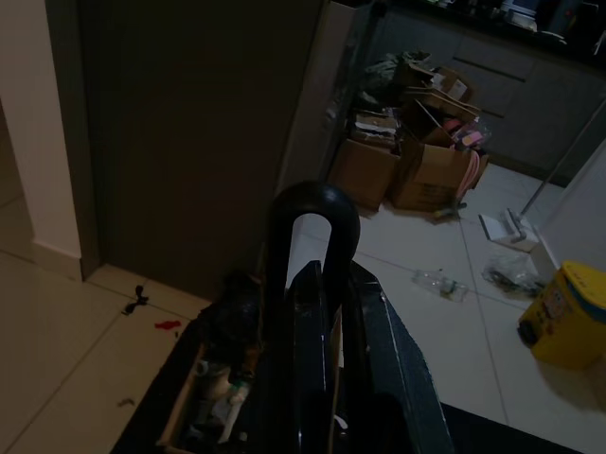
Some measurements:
Where along the depth axis is pixel [509, 391], counting from the camera?
1) 113.5 centimetres 2) 230.5 centimetres 3) 468.1 centimetres
1
From pixel [40, 375], how far is pixel [509, 391]?
1) 12.4 centimetres 2) 123.2 centimetres 3) 57.4 centimetres 4) 26.7 centimetres
2
In this picture, how far from the camera is pixel [86, 394]?
1) 40.0 centimetres 2) 84.9 centimetres
2
which one closer to camera, pixel [140, 334] or pixel [526, 277]?
1) pixel [140, 334] 2) pixel [526, 277]
1
I want to know how far pixel [26, 355] is from the camera.
1) 53.0 centimetres 2) 88.0 centimetres
2
What's the length of the vector from pixel [55, 395] to pixel [86, 394]?
1) 11.7 centimetres 2) 6.1 centimetres 3) 3.2 centimetres
2
For this image, determine the depth of pixel [40, 375].
1) 44.3 centimetres 2) 85.6 centimetres
2
